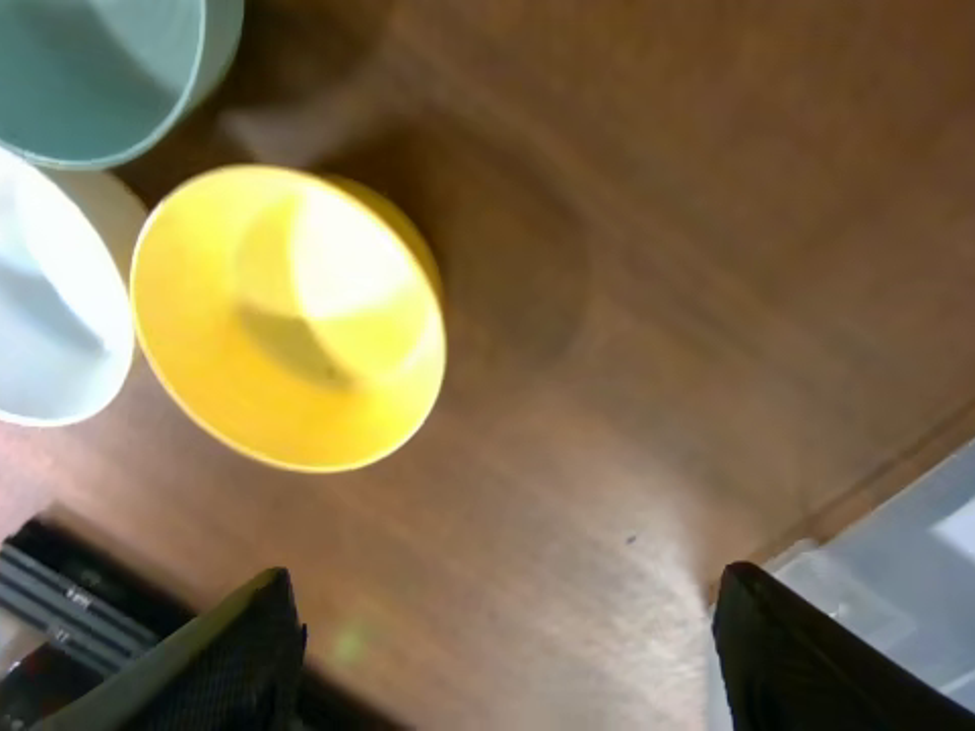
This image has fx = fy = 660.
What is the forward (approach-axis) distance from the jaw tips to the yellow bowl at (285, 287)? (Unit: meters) Estimated 0.195 meters.
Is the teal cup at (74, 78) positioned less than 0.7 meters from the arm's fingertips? yes
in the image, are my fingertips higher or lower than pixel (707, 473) The fingertips are lower in the image.
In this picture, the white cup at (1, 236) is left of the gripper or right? left
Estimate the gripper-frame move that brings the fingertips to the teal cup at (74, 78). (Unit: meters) It's 0.169 meters to the left, 0.062 meters up and 0.202 meters forward.
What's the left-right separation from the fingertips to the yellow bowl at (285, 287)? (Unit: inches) Approximately 3.8 inches to the left.
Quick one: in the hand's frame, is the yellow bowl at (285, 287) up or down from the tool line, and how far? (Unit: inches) Go 0.8 inches down.
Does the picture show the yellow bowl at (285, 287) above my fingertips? Yes.
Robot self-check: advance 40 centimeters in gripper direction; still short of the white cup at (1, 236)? no
